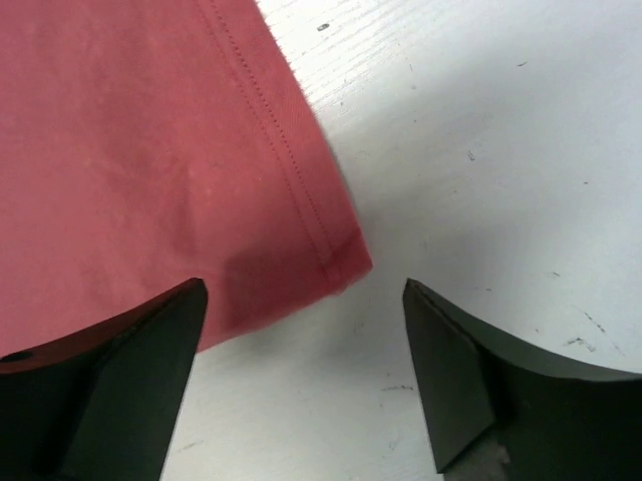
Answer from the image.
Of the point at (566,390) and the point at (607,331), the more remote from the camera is the point at (607,331).
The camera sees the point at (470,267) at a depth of 17 centimetres.
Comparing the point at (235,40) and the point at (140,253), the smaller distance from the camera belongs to the point at (235,40).
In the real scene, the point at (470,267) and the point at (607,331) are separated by 7 centimetres, point to point.
